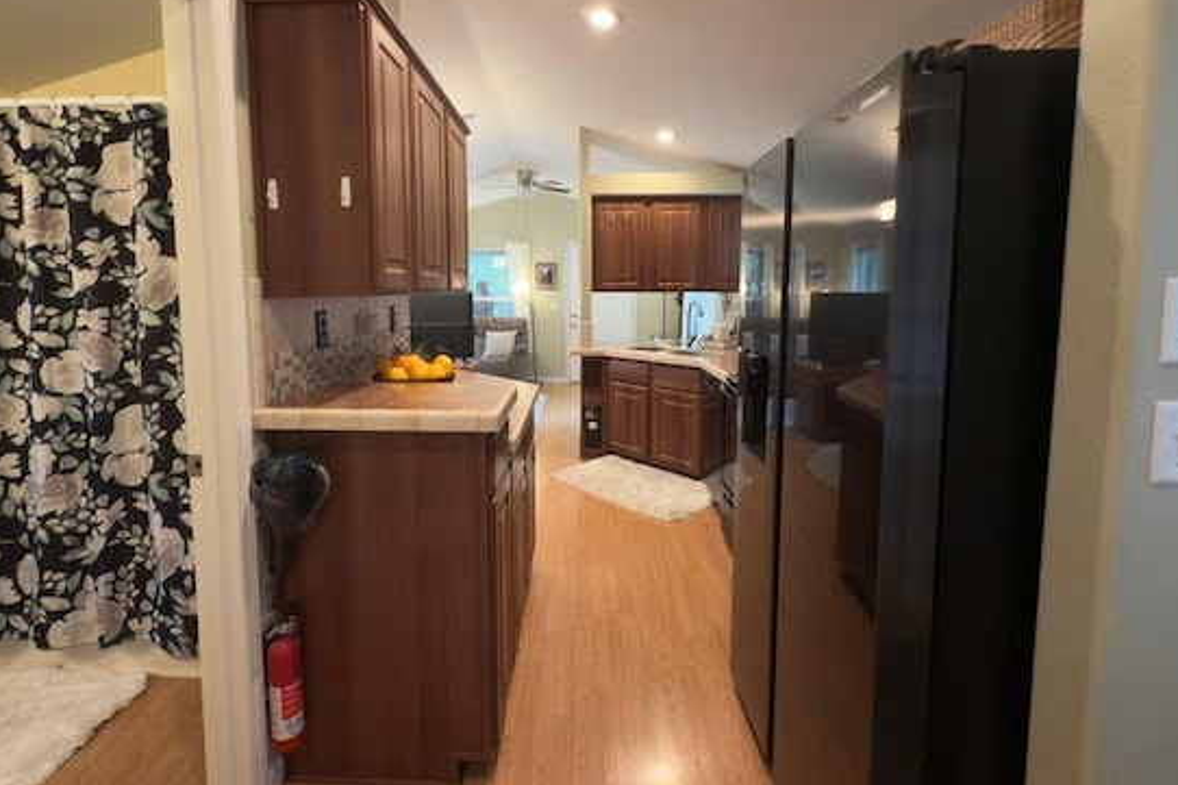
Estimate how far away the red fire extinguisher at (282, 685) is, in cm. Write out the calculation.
Opposite edges: (279, 620), (288, 753)
Real span ≈ 36.4 cm
Span in the image = √((288 − 279)² + (753 − 620)²) = 133 px
Focal length ≈ 550 px
Depth = focal length × real span / span in the image = 550 × 36.4 / 133 = 150.5 cm
